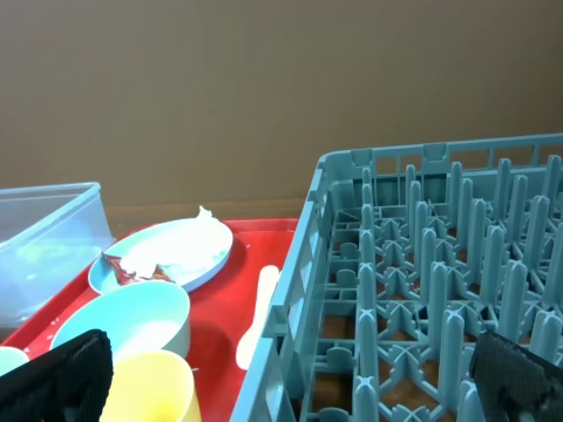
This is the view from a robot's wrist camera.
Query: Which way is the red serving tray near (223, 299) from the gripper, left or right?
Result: Left
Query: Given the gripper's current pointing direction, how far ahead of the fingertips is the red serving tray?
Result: 27.1 cm
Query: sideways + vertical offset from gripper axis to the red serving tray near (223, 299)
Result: 7.8 cm left, 19.4 cm down
